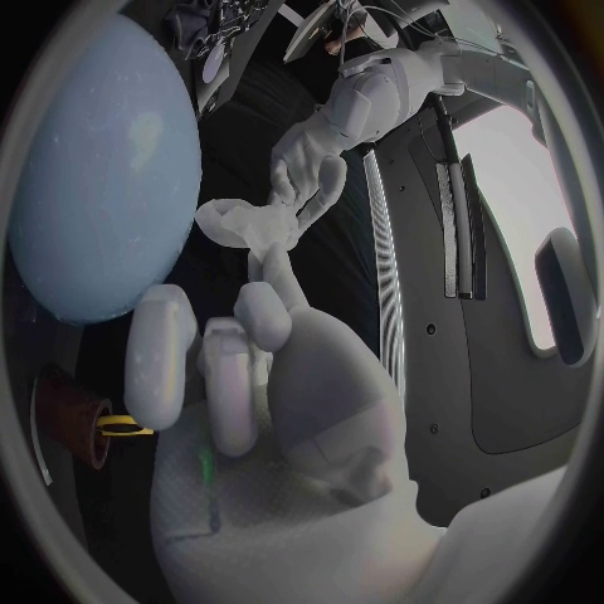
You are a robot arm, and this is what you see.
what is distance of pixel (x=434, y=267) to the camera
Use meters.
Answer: 1.191
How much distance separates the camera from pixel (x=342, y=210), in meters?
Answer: 1.447
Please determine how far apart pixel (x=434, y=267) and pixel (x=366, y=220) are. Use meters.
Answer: 0.890
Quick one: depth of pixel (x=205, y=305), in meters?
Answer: 0.580
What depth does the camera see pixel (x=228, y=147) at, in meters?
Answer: 0.756
